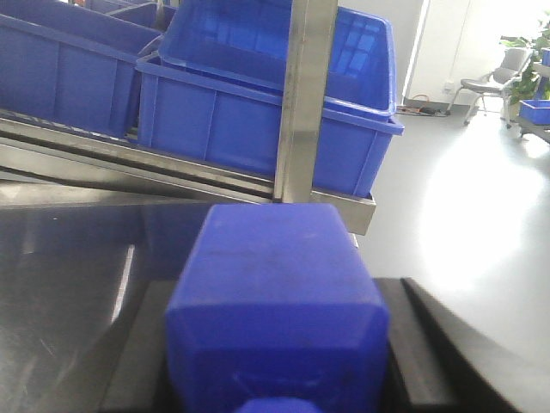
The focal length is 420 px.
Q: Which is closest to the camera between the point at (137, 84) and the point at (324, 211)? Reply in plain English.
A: The point at (324, 211), by the look of it.
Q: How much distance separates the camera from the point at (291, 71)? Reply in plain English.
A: Its depth is about 63.7cm.
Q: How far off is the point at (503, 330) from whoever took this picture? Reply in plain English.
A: The point at (503, 330) sits about 158.0cm away.
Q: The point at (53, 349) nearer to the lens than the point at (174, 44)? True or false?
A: true
